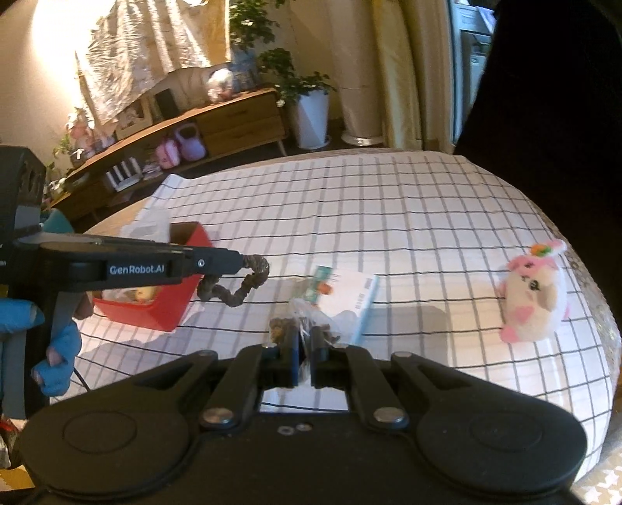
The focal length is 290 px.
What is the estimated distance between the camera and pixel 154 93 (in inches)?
63.25

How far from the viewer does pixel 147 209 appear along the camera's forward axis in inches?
27.14

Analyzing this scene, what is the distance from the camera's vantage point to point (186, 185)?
2.475 ft

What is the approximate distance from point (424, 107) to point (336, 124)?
0.718m

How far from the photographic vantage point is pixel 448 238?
1.381 ft

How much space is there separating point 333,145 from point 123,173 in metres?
1.580

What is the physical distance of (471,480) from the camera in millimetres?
33

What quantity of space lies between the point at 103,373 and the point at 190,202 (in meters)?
0.457

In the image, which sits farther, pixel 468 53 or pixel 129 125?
pixel 129 125

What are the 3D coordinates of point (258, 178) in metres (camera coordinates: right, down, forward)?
(-0.117, -0.216, 0.683)

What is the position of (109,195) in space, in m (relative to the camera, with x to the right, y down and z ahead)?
(-1.507, -0.544, 1.807)

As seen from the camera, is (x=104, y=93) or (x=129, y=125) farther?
(x=129, y=125)

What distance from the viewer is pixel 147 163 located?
5.805 feet

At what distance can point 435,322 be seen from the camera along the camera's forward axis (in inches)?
12.92

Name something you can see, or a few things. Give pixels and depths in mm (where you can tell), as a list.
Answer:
- wooden sideboard [217,124]: 1614 mm
- checked tablecloth [389,218]: 483 mm
- red box [156,291]

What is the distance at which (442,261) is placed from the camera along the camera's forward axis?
39.1 cm

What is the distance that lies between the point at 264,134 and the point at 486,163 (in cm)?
145.5

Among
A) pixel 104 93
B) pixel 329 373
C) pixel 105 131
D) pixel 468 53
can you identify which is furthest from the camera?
pixel 105 131
